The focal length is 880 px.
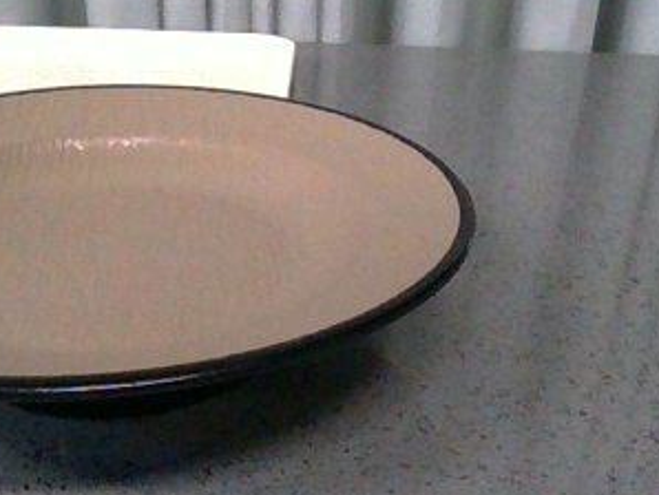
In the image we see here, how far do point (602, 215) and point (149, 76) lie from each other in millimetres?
307

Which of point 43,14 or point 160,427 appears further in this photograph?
point 43,14

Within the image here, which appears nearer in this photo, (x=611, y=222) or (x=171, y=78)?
(x=611, y=222)

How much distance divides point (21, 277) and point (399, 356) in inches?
4.88

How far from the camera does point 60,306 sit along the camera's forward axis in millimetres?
269

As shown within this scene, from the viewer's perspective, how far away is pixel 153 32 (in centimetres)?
66.9

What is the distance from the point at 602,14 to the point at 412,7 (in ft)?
0.504

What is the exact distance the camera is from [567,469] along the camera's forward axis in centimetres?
23.0

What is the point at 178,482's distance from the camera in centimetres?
21.7

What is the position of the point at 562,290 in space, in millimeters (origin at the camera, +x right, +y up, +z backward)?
(86, -17, -331)

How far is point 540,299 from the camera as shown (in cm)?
32.2

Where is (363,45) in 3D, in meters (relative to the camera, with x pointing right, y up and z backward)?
(0.026, 0.155, -0.707)

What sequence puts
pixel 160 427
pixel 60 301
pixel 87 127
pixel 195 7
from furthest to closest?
1. pixel 195 7
2. pixel 87 127
3. pixel 60 301
4. pixel 160 427

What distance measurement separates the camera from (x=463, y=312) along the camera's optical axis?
31.0 centimetres

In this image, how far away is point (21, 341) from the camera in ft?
0.818

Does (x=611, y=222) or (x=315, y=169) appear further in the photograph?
(x=611, y=222)

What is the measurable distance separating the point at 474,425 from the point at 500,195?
0.192m

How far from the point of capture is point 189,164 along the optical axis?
34.1 centimetres

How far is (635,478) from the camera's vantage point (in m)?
0.229

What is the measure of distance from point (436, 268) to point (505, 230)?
0.531 ft

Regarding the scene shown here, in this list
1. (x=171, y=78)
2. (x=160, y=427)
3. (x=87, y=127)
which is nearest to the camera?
(x=160, y=427)

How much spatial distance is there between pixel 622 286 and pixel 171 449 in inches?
7.44

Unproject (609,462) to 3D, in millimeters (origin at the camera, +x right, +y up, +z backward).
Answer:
(75, -58, -235)
